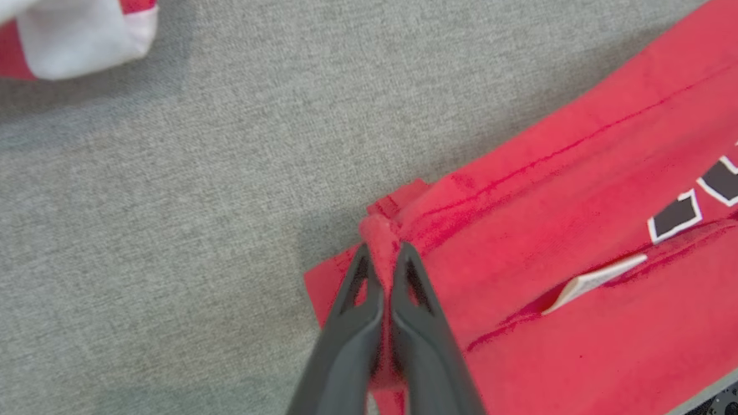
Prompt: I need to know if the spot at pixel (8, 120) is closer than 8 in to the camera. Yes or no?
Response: yes

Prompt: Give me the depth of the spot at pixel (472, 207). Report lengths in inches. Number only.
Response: 5.9

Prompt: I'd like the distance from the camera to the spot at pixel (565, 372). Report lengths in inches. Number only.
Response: 6.6

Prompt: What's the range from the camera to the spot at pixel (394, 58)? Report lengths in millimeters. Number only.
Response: 157

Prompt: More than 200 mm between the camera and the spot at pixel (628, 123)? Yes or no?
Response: no

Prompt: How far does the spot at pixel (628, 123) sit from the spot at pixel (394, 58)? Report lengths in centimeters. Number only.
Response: 9.7

